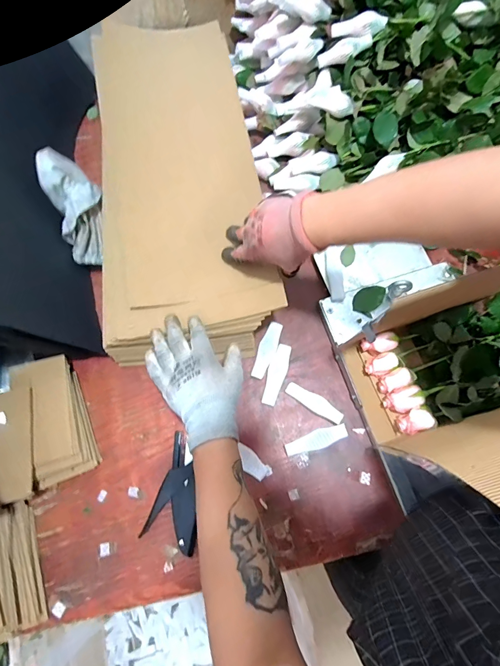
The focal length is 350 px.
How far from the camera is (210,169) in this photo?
1.803 feet

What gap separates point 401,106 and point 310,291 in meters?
0.32

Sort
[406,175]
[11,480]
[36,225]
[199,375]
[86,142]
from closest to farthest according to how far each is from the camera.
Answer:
[406,175] < [199,375] < [11,480] < [36,225] < [86,142]

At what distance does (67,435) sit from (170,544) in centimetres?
20.4

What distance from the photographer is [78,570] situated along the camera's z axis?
46.6 cm

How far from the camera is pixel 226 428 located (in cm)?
36.9

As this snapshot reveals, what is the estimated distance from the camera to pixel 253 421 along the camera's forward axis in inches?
20.01

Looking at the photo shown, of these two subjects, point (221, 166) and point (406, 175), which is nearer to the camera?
point (406, 175)

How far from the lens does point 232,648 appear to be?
0.29 metres

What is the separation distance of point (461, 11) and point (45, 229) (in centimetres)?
76.1

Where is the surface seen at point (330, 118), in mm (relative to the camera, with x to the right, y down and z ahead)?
(131, -349, 562)

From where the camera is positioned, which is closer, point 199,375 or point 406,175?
point 406,175

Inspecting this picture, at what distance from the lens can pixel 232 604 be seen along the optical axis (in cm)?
30.1

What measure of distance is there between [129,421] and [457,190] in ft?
1.58

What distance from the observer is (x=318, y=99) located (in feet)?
1.86

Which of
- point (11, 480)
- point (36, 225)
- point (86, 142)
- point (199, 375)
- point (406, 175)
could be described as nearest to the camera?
point (406, 175)

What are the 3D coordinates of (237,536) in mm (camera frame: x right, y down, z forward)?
(-12, 193, 326)

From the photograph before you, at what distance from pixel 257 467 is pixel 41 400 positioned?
0.31m

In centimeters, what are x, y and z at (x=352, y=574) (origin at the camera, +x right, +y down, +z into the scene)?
(14.3, 33.9, 48.4)

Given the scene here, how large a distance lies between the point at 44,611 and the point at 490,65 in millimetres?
1017

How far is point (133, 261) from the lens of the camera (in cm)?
49.9

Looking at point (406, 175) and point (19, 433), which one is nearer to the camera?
point (406, 175)

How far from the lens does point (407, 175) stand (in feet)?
0.91
